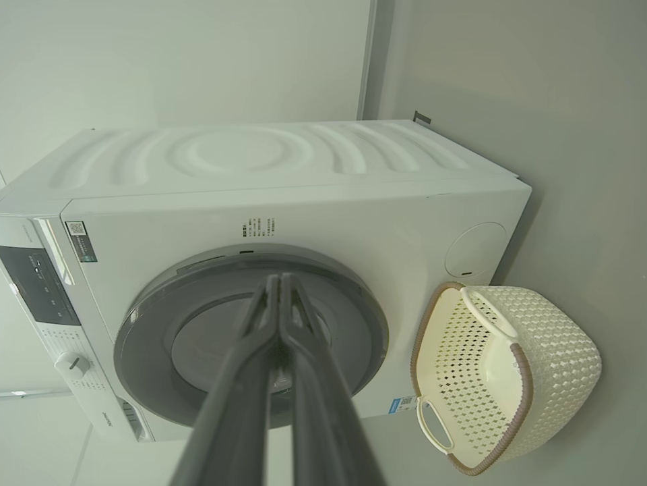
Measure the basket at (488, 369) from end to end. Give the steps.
True size ≈ 30.6 cm
Endpoints: (426, 436), (552, 303)
Size in pixels = sqrt((552 - 426)^2 + (436 - 303)^2) = 183 px
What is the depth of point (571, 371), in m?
0.40
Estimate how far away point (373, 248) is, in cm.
49.6
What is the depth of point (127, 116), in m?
0.92
